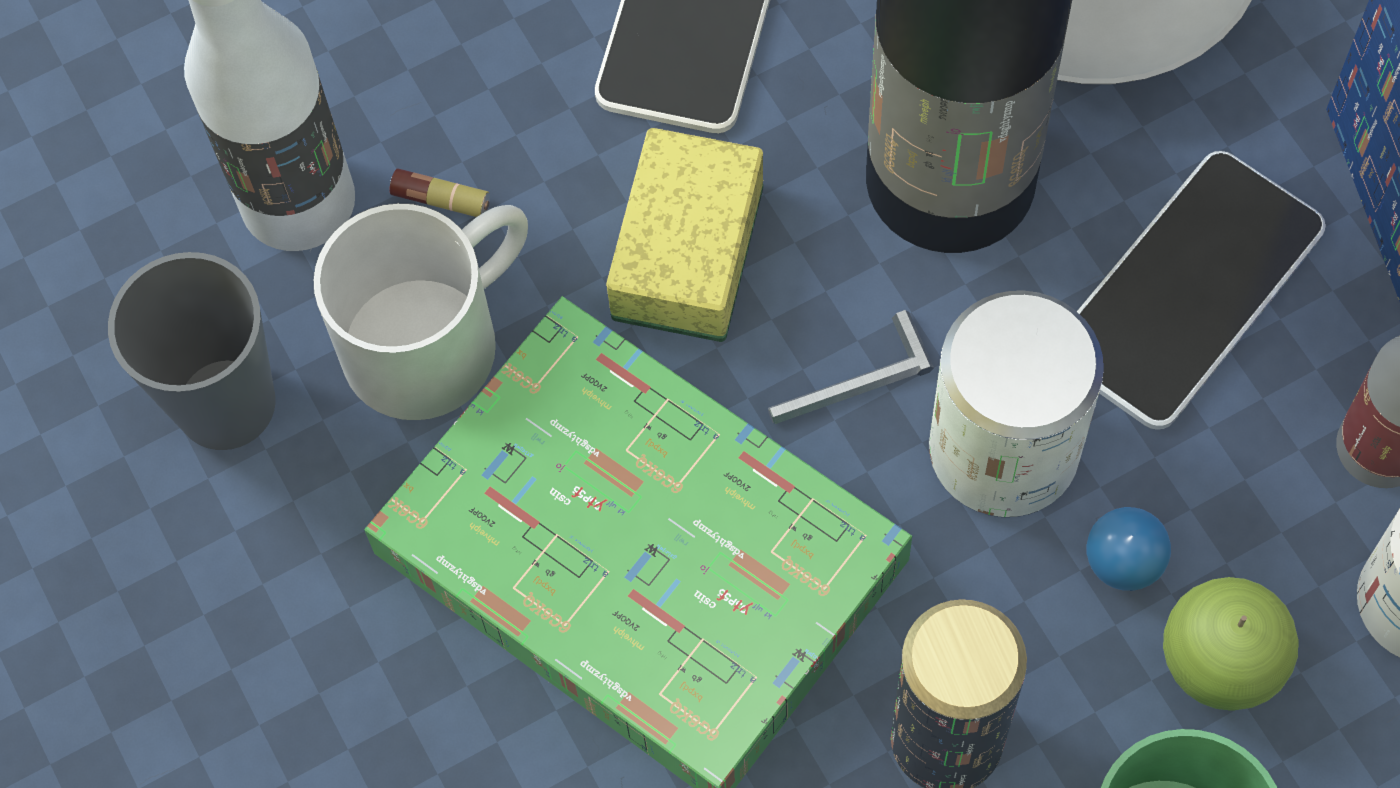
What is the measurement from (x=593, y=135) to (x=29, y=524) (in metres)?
0.35

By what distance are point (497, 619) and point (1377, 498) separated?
0.43m

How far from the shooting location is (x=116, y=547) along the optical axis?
1283 millimetres

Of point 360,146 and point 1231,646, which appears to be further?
point 360,146

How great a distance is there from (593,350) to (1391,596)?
0.39 meters

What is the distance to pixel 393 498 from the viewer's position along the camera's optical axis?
1.25 meters

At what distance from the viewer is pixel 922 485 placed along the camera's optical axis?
4.213 ft

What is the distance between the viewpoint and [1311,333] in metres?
1.31

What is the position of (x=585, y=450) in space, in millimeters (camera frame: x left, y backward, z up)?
(55, -1258, -27)

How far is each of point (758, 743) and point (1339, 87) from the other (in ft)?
1.48

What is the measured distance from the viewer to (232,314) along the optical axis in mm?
1272

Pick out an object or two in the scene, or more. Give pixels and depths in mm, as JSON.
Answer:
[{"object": "battery", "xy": [439, 193], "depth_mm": 1339}, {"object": "can", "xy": [956, 694], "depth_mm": 1104}]

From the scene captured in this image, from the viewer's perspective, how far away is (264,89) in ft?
3.96

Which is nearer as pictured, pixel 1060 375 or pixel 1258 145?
pixel 1060 375

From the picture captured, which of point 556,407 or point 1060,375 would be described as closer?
point 1060,375

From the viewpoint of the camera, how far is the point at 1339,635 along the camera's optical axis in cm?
124.8

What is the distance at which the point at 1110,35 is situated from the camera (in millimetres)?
1375

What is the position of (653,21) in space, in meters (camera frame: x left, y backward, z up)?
(0.025, -1.382, 0.197)
